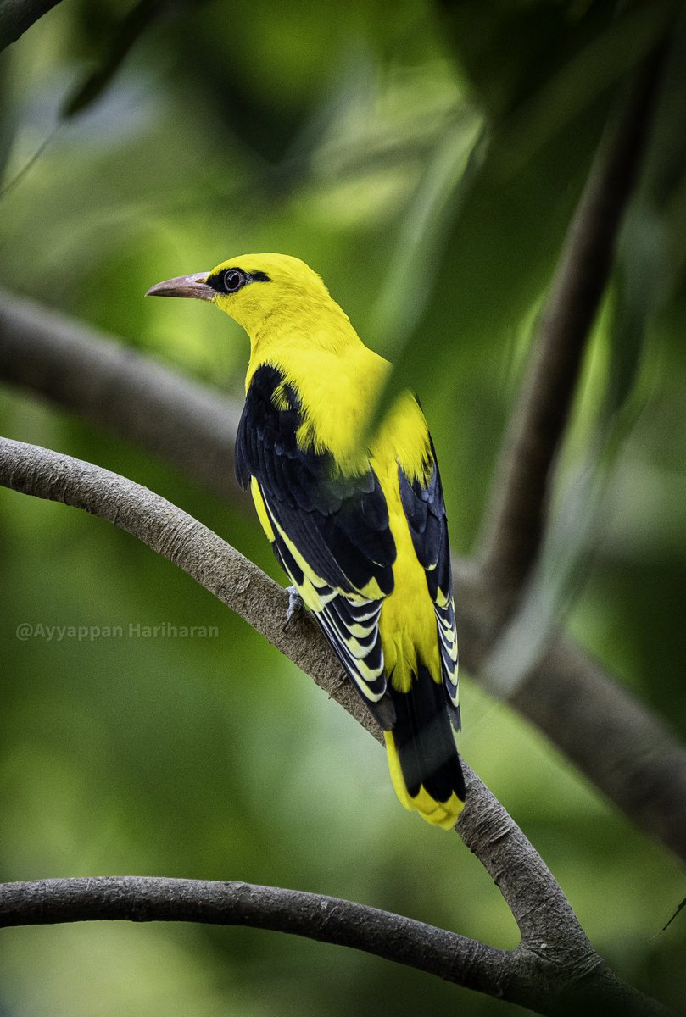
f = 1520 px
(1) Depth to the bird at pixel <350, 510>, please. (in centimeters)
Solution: Its depth is about 54.0 centimeters.
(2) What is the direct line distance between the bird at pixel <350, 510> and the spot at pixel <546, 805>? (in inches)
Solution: Around 12.0 inches, point to point.
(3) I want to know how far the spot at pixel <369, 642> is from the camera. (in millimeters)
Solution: It's about 505 millimeters away.
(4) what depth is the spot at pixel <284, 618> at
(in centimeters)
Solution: About 52.8 centimeters from the camera.
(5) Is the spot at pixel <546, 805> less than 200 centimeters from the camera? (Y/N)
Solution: Y.
